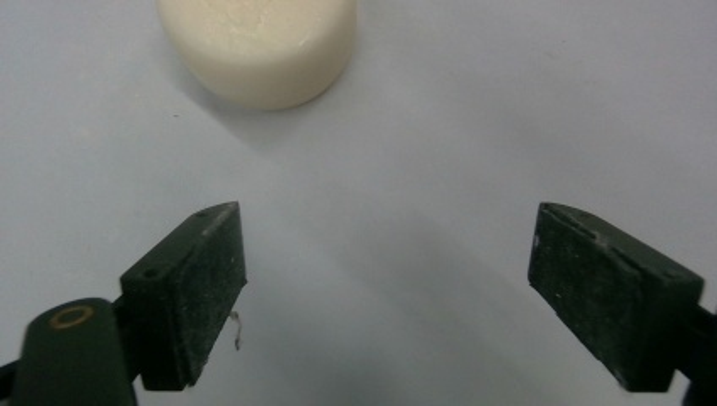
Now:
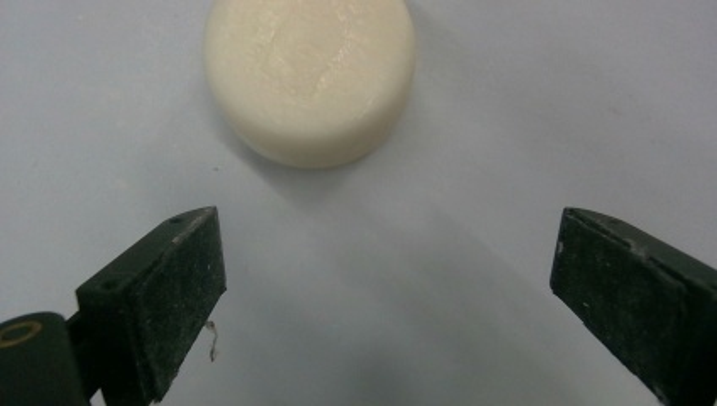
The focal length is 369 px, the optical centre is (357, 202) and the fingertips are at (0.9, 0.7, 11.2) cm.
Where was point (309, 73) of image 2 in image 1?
[253, 5]
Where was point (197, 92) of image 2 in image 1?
[156, 44]
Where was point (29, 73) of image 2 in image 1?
out of view
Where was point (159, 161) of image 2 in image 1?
[122, 110]
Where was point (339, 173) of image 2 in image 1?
[291, 117]
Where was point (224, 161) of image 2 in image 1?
[183, 108]
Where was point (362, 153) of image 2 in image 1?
[311, 91]
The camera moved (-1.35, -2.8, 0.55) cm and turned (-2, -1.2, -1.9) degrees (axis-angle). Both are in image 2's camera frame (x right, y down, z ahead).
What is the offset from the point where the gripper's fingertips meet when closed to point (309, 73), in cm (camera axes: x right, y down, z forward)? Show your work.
Same point in image 1: (253, 5)
Lens distortion: small
With the camera's turn undone = (253, 5) rotated by (2, 1.2, 1.9) degrees = (266, -14)
Parallax in y = -14 - 73 = -87 px
Pixels from centre = -14 - 202 = -216 px
Depth = (focal length * move down - pixels from centre * move ahead) / parallax = (369 * (-2.8) - (-216) * 0.55) / (-87) = (-1033.2 - (-118.8)) / (-87) = -914.4 / (-87) = 10.5 cm
Right of the camera = (x - centre x) * depth / focal length = (309 - 357) * 10.5 / 369 = -1.4 cm
Down from the camera = (y - centre y) * depth / focal length = (73 - 202) * 10.5 / 369 = -3.7 cm
From the fingertips = (right, down, depth) - fingertips = (-1.4, -3.7, 10.5) - (0.9, 0.7, 11.2) = (-2.3, -4.4, -0.7) cm
Is that point where the fingertips would close? no
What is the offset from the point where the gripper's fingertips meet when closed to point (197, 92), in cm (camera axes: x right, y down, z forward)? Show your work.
Same point in image 1: (156, 44)
Lens distortion: small
With the camera's turn undone = (156, 44) rotated by (2, 1.2, 1.9) degrees = (168, 24)
Parallax in y = 24 - 92 = -68 px
Pixels from centre = 24 - 202 = -178 px
Depth = (focal length * move down - pixels from centre * move ahead) / parallax = (369 * (-2.8) - (-178) * 0.55) / (-68) = (-1033.2 - (-97.9)) / (-68) = -935.3 / (-68) = 13.8 cm
Right of the camera = (x - centre x) * depth / focal length = (197 - 357) * 13.8 / 369 = -6.0 cm
Down from the camera = (y - centre y) * depth / focal length = (92 - 202) * 13.8 / 369 = -4.1 cm
From the fingertips = (right, down, depth) - fingertips = (-6.0, -4.1, 13.8) - (0.9, 0.7, 11.2) = (-6.9, -4.8, 2.6) cm
Is that point where the fingertips would close? no
